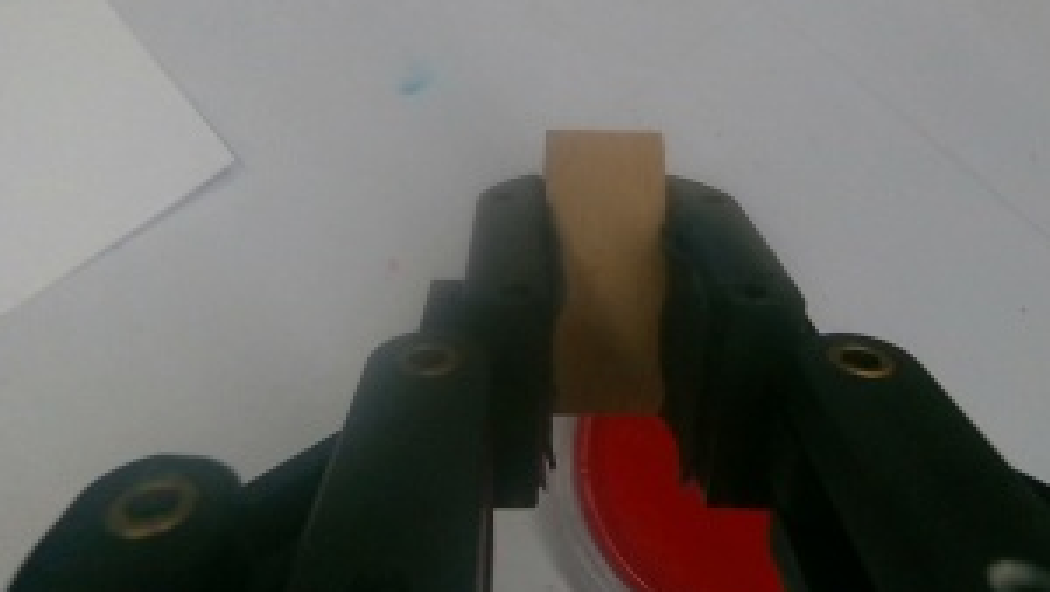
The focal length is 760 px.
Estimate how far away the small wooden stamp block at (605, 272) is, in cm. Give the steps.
True span ≈ 4.1 cm
Edges: (605, 131), (605, 411)
Span in the image = 411 − 131 = 280 px
Distance = focal length × true span / span in the image = 760 × 4.1 / 280 = 11.1 cm
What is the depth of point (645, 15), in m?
0.26
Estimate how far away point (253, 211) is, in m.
0.21
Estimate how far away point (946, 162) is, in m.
0.25
